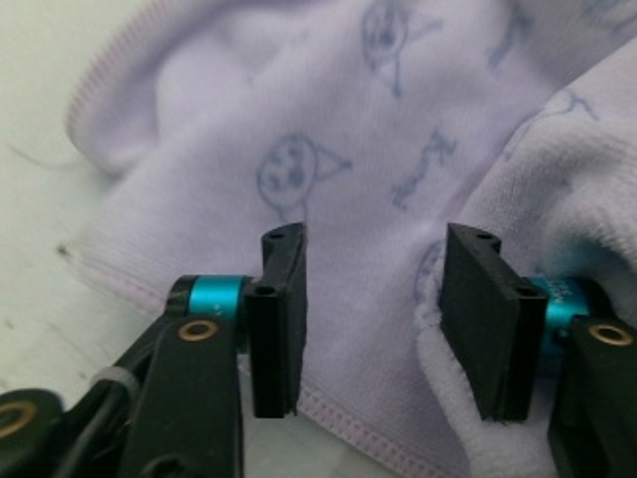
Prompt: Compared with point (70, 257), is point (331, 347) closer to the camera?
Response: yes

Prompt: More than 38 centimetres between the camera and point (6, 104)?
Response: no

Prompt: How far does point (315, 249) lie from the point of view of this shot?
Response: 12.8 centimetres

